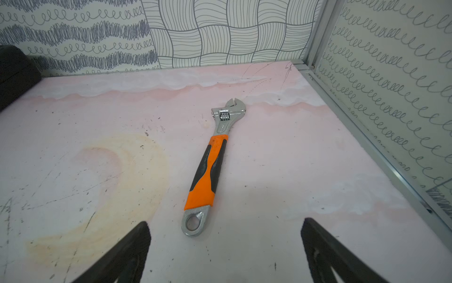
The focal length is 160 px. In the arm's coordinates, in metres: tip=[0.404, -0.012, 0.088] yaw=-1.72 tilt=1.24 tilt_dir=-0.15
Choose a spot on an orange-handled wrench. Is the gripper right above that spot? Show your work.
Orange-handled wrench: pixel (203, 189)
Going straight down, the gripper lands at: (224, 255)
Error right in the picture ≈ -0.022 m
Error up in the picture ≈ 0.052 m
Picture right, in the arm's axes = (cos(yaw), sin(yaw)) = (cos(-1.72), sin(-1.72)) = (-0.149, -0.989)
Picture up, in the arm's axes = (-sin(yaw), cos(yaw)) = (0.989, -0.149)
Move = error right · picture right + error up · picture up = -0.022 · (-0.149, -0.989) + 0.052 · (0.989, -0.149) = (0.055, 0.014) m
New position = tip + move = (0.404, -0.012) + (0.055, 0.014) = (0.459, 0.002) m
Distance to move = √(0.055² + 0.014²) = 0.057 m
Lined up (within 0.02 m)? 0.057 ≥ 0.02, so no
